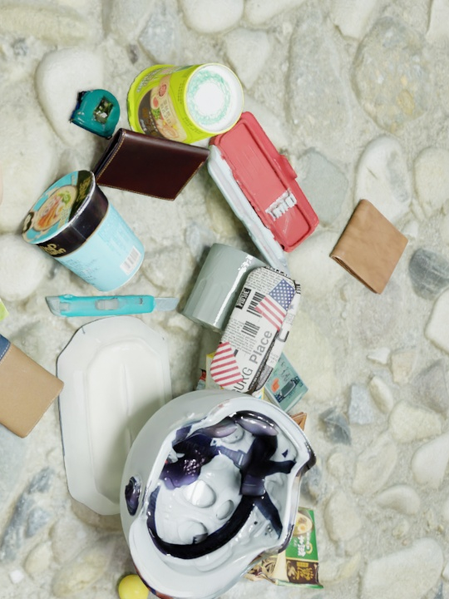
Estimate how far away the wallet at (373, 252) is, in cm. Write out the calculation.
Edge pixels: (386, 218), (354, 277)
Actual size across the view: about 10.0 cm
Apparent size = sqrt((386 - 354)^2 + (277 - 218)^2) = 67 px
Focal length: about 760 px
Depth = focal length * actual size / apparent size = 760 * 10.0 / 67 = 113.4 cm
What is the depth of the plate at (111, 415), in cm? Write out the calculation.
Edge pixels: (104, 318), (118, 514)
Actual size across the view: about 25.4 cm
Apparent size = sqrt((118 - 104)^2 + (514 - 318)^2) = 196 px
Depth = focal length * actual size / apparent size = 760 * 25.4 / 196 = 98.5 cm
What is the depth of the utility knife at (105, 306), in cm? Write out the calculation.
Edge pixels: (48, 306), (177, 306)
Actual size across the view: about 16.6 cm
Apparent size = 177 - 48 = 129 px
Depth = focal length * actual size / apparent size = 760 * 16.6 / 129 = 97.8 cm
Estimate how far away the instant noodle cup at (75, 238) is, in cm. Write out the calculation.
Edge pixels: (41, 194), (142, 263)
Actual size across the view: about 14.5 cm
Apparent size = sqrt((142 - 41)^2 + (263 - 194)^2) = 122 px
Depth = focal length * actual size / apparent size = 760 * 14.5 / 122 = 90.3 cm
